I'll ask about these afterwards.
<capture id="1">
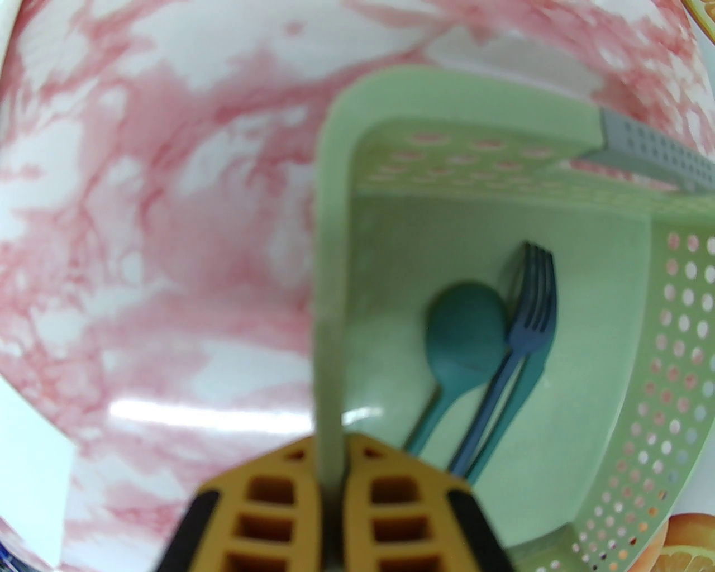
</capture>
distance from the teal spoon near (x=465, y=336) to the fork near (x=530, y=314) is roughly 3.2 cm
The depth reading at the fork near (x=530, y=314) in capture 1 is 14.1 cm.
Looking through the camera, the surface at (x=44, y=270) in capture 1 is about 13.6 cm away.
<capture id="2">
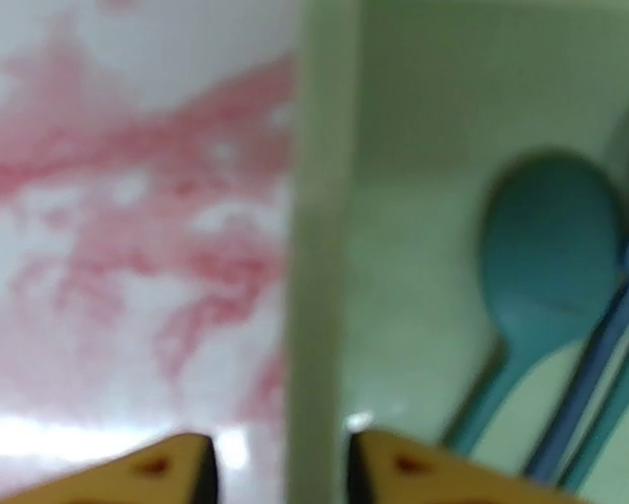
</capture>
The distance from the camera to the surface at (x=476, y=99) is 14.3 cm.
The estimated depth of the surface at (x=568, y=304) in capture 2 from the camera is 14.6 cm.
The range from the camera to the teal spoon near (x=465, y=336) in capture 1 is 14.0 cm.
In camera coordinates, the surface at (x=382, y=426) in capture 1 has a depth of 15.2 cm.
